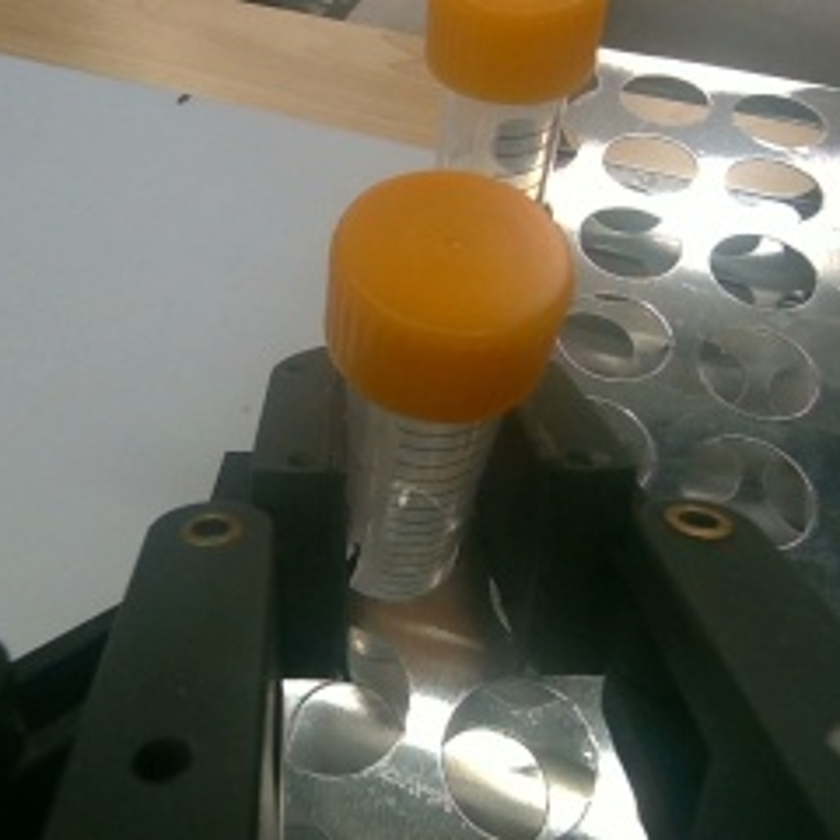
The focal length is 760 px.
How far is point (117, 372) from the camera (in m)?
0.216
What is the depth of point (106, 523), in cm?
19.0
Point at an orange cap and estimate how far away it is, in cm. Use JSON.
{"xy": [453, 267], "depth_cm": 5.4}
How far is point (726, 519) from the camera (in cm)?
7.4
